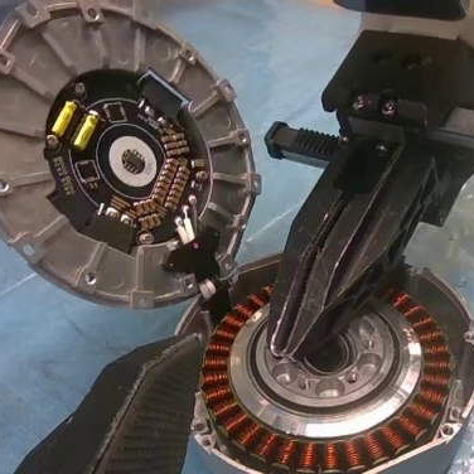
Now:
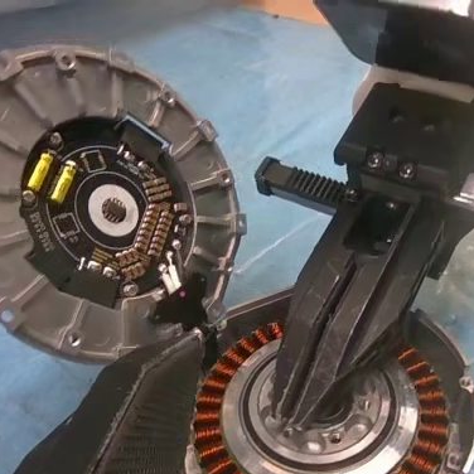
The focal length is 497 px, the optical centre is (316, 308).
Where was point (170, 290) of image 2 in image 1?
[184, 241]
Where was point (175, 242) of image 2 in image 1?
[191, 197]
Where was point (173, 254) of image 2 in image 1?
[189, 208]
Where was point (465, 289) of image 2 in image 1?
out of view
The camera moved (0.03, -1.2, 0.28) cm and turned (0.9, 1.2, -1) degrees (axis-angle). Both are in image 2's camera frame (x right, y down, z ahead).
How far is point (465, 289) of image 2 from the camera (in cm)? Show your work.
In image 1: out of view, so can't triangulate
Estimated depth ~ 22.6 cm
